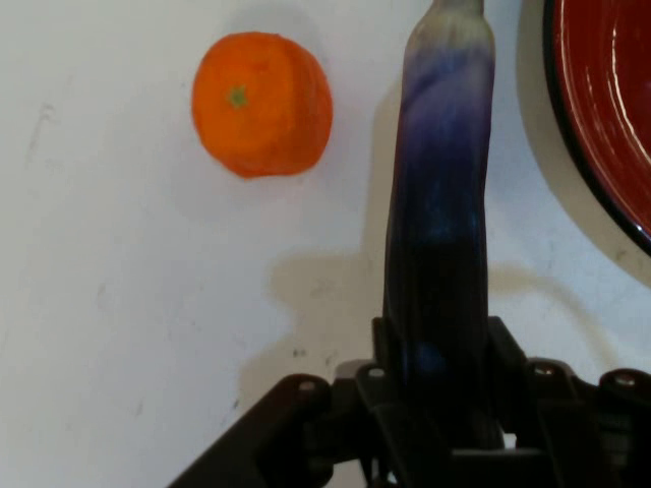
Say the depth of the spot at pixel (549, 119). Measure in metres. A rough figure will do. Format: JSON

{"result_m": 0.28}

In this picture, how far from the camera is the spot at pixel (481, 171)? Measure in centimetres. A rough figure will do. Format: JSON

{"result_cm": 17}

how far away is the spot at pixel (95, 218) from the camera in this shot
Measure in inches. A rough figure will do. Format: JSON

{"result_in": 13}

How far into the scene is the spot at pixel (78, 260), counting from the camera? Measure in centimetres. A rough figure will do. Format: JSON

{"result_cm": 33}

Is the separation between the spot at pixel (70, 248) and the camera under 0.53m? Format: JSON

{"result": true}

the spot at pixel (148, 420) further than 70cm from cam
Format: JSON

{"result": false}

